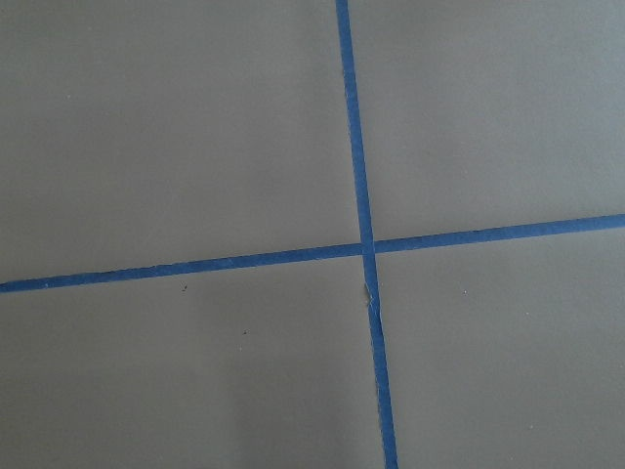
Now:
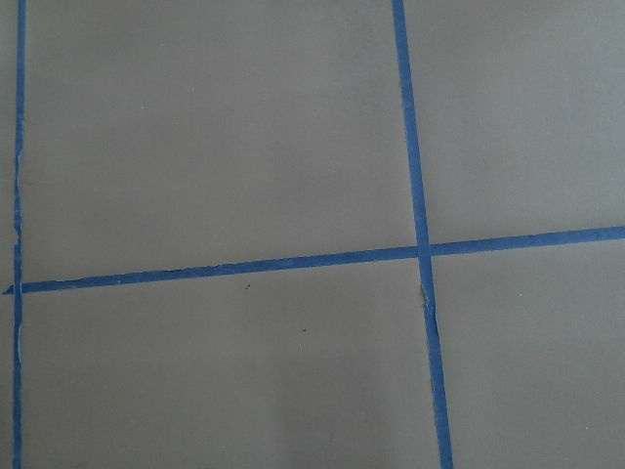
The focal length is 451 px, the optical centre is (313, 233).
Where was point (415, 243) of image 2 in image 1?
[359, 240]
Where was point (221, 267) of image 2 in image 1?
[156, 268]
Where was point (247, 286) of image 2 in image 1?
[184, 288]
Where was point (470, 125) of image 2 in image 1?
[414, 116]
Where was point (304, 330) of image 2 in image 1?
[244, 333]
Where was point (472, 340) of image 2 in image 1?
[417, 340]
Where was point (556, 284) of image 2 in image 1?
[501, 281]
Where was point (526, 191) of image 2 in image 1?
[472, 184]
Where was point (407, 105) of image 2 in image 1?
[350, 94]
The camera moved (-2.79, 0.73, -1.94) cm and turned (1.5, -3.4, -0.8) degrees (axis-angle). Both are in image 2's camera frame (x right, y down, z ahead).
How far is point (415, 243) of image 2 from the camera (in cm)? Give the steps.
In image 1: (359, 240)
Lens distortion: small
Corrected for the turn = (359, 240) rotated by (-1.5, 3.4, 0.8) degrees = (386, 253)
Disparity in x = 386 − 415 = -29 px
Pixels from centre = 386 − 313 = 73 px
Depth = (focal length × move right − pixels from centre × move ahead) / disparity = (451 × (-2.79) − 73 × (-1.94)) / (-29) = (-1258.29 − (-141.62)) / (-29) = -1116.67 / (-29) = 38.5 cm
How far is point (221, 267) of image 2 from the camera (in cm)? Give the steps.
In image 1: (156, 268)
Lens distortion: small
Corrected for the turn = (156, 268) rotated by (-1.5, 3.4, 0.8) degrees = (185, 277)
Disparity in x = 185 − 221 = -36 px
Pixels from centre = 185 − 313 = -128 px
Depth = (focal length × move right − pixels from centre × move ahead) / disparity = (451 × (-2.79) − (-128) × (-1.94)) / (-36) = (-1258.29 − 248.32) / (-36) = -1506.61 / (-36) = 41.9 cm
